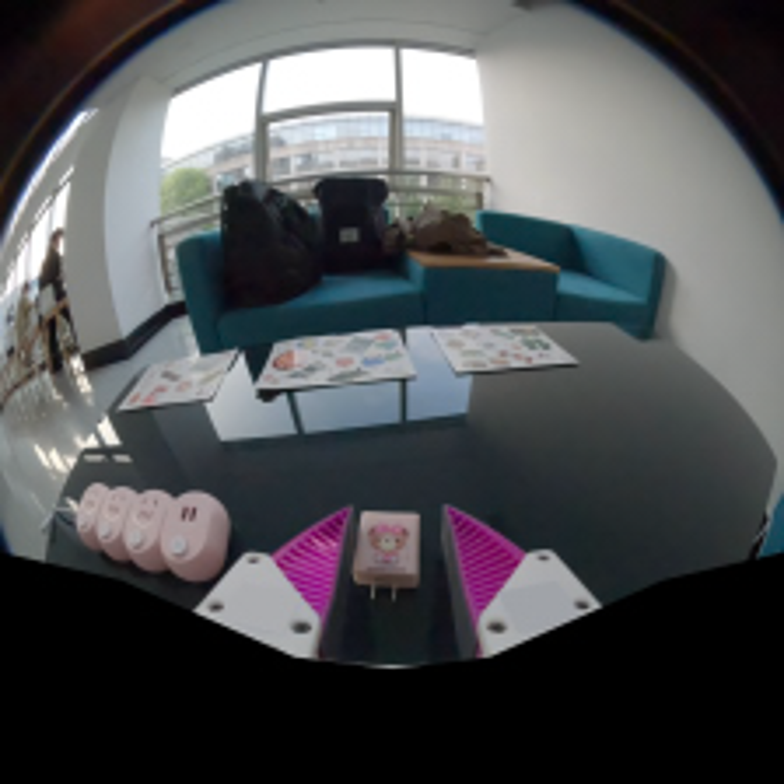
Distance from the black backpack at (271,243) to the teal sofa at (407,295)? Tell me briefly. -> Close to 412 mm.
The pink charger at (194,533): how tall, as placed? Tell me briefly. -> It stands 35 mm high.
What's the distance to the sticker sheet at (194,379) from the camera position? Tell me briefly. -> About 408 mm from the camera.
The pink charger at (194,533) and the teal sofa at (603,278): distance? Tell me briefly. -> They're about 1724 mm apart.
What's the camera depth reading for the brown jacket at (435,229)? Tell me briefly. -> The camera is 847 mm from the brown jacket at (435,229).
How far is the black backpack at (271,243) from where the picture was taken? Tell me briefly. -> Approximately 719 mm.
